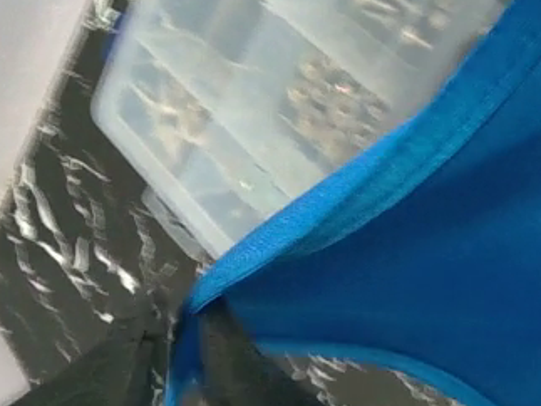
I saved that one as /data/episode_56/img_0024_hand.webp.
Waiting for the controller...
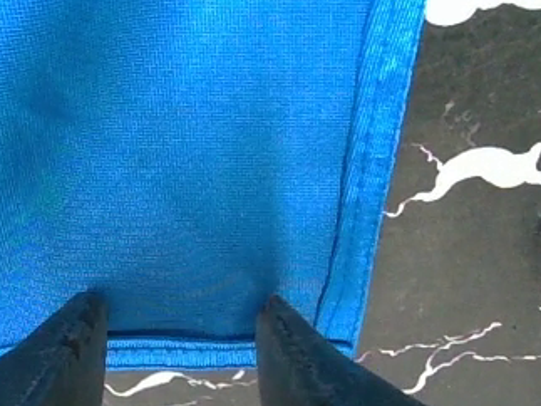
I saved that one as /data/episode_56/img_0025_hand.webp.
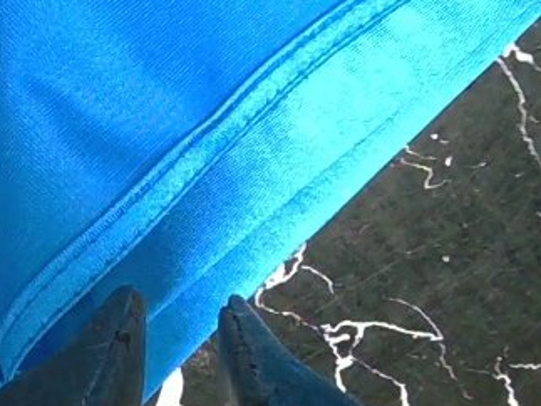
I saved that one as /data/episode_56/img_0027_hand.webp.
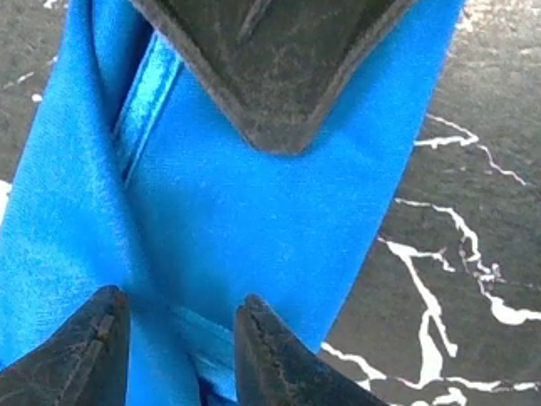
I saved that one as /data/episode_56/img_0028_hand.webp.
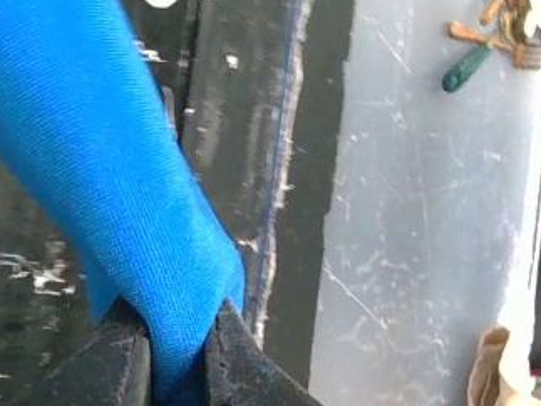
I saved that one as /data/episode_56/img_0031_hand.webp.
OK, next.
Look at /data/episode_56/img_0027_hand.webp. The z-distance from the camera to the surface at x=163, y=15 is 146 mm.
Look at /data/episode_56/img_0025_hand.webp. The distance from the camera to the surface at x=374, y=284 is 152 mm.
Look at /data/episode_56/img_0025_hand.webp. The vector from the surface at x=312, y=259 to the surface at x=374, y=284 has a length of 16 mm.
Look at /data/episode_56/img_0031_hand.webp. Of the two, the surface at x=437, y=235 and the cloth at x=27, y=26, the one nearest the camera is the cloth at x=27, y=26.
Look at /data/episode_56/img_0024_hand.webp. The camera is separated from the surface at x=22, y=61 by 437 mm.
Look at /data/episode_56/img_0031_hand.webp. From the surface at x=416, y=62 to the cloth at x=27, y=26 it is 379 mm.
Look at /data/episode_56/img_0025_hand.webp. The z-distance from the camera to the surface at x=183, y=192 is 135 mm.
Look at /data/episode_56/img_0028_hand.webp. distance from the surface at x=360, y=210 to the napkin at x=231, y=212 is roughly 29 mm
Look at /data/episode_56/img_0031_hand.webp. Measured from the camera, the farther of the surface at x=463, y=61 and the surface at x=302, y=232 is the surface at x=463, y=61.
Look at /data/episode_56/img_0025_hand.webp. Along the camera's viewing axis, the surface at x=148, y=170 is 132 mm out.
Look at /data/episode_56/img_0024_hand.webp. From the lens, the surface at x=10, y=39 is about 424 mm away.
